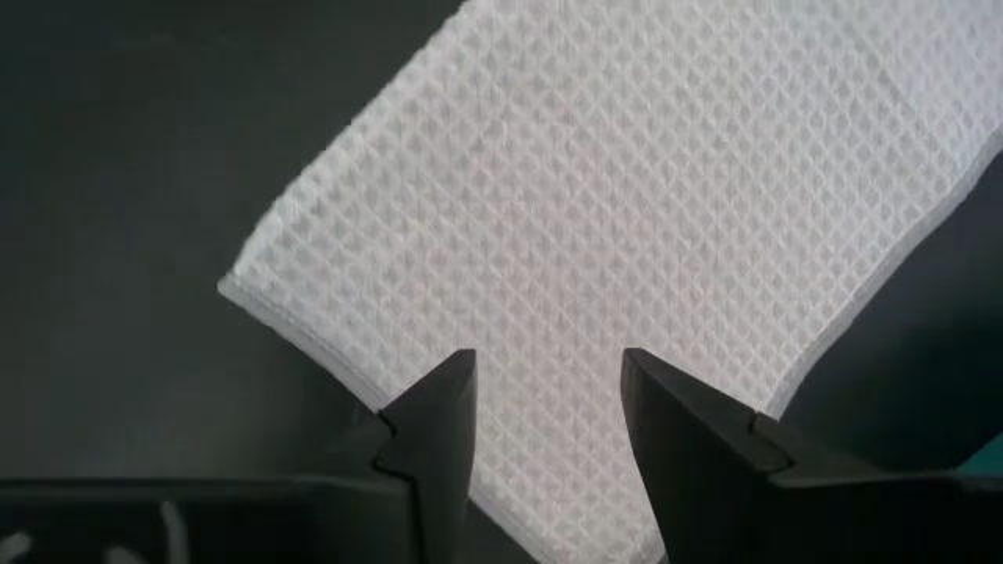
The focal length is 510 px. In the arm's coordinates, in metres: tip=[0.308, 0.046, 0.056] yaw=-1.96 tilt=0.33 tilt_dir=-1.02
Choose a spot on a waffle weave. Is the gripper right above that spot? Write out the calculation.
Waffle weave: pixel (627, 202)
Going straight down, the gripper lands at: (499, 328)
Gap right in the picture ≈ 0.044 m
Gap up in the picture ≈ 0.042 m
Picture right, in the arm's axes = (cos(yaw), sin(yaw)) = (cos(-1.96), sin(-1.96)) = (-0.379, -0.925)
Picture up, in the arm's axes = (-sin(yaw), cos(yaw)) = (0.925, -0.379)
Move = gap right × picture right + gap up × picture up = 0.044 × (-0.379, -0.925) + 0.042 × (0.925, -0.379) = (0.022, -0.057) m
Goal = tip + move = (0.308, 0.046) + (0.022, -0.057) = (0.330, -0.011) m
Length of the move = √(0.022² + (-0.057)²) = 0.061 m
Lined up (within 0.02 m)? 0.061 ≥ 0.02, so no
